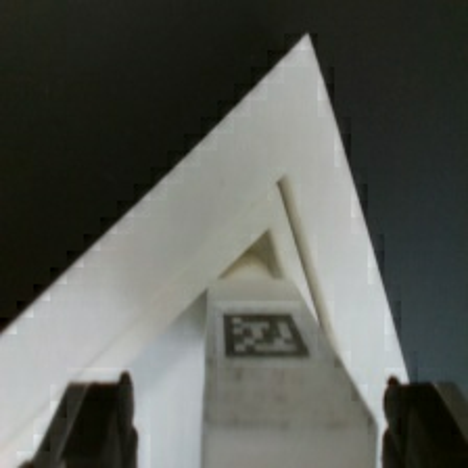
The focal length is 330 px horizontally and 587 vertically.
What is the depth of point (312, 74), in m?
0.111
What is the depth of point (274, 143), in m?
0.112
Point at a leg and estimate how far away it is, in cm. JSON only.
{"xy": [262, 345], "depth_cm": 7.1}
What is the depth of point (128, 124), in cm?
13.6
